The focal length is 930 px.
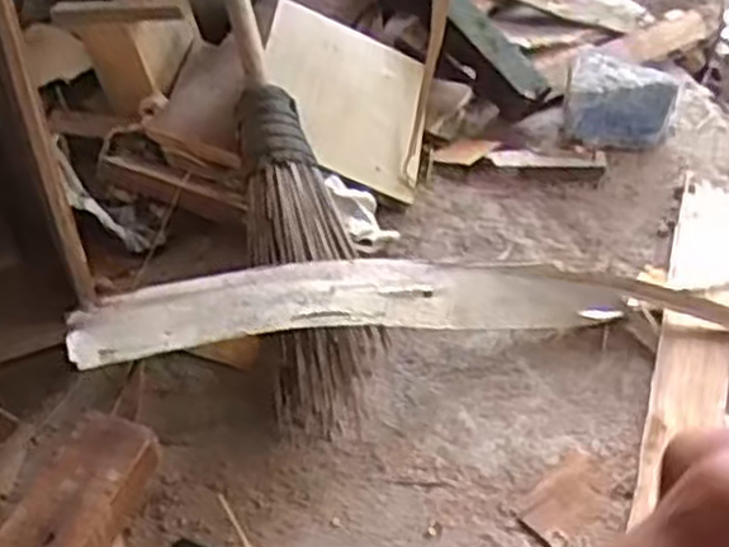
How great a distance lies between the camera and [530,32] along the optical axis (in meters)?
1.26

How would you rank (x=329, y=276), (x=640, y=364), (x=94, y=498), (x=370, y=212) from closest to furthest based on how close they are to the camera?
(x=94, y=498) < (x=329, y=276) < (x=640, y=364) < (x=370, y=212)

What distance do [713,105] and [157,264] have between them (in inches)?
29.20

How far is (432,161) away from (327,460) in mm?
426

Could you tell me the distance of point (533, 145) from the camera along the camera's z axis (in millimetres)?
1095

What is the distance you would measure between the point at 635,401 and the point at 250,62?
0.50 m

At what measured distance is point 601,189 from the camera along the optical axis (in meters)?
1.05

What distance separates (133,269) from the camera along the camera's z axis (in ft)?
3.12

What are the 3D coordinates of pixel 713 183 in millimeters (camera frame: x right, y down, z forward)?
(400, -103, 1058)

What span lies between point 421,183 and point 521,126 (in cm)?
17.5

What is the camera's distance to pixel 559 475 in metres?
0.77

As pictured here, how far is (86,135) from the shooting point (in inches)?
43.56

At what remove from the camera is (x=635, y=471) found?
0.78 meters

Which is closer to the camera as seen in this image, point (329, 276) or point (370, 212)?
point (329, 276)

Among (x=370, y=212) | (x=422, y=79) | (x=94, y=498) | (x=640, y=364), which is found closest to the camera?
(x=94, y=498)

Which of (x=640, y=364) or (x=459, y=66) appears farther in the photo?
(x=459, y=66)

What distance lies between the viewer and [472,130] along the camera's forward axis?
1.16m

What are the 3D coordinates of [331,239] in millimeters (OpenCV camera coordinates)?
(-29, -30, 819)

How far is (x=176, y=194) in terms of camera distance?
97.8 centimetres

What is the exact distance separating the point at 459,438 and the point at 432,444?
1.00 inches

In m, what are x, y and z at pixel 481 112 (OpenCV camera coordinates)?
(0.146, -0.200, 1.162)

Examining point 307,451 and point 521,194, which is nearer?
point 307,451

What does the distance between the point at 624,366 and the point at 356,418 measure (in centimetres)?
26.1
